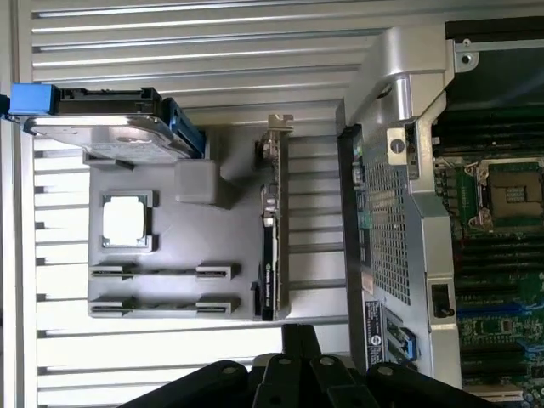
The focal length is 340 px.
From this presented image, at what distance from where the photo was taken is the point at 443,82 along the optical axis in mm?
204

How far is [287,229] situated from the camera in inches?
14.56

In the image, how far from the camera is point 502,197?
0.348 m

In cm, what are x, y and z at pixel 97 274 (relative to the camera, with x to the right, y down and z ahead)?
(-17.5, 6.7, 33.5)

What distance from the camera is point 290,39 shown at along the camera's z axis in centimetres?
38.3

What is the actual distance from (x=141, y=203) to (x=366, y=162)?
0.231 metres

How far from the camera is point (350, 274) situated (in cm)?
34.8

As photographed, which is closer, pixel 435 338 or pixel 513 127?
pixel 435 338

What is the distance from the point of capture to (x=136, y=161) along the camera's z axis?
0.340 meters

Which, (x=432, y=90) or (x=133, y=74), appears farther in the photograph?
(x=133, y=74)

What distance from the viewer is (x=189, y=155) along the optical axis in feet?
1.050

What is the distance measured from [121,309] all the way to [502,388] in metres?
0.390

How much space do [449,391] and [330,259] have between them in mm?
279

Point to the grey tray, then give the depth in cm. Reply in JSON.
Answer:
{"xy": [212, 246], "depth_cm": 35.8}

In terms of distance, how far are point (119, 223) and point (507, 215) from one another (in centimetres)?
40.7

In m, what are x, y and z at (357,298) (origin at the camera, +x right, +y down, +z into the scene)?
(0.090, 0.095, 0.348)

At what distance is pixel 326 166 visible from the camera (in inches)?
14.74
